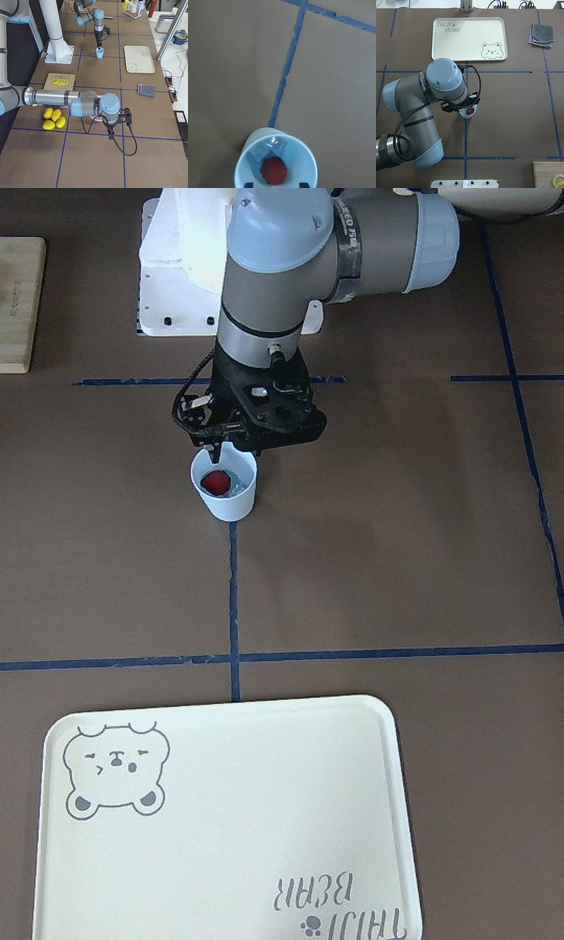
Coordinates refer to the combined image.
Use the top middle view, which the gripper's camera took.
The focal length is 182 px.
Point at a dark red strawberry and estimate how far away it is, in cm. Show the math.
Position in the image: (273, 171)
Opposite edges: (263, 177), (284, 165)
Span in the image = sqrt((284 - 263)^2 + (177 - 165)^2) = 24 px
Real span ≈ 3.0 cm
Distance from the camera = focal length * real span / span in the image = 182 * 3.0 / 24 = 22.8 cm
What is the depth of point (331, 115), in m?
0.262
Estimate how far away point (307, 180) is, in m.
0.185
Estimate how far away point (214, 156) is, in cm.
24.0
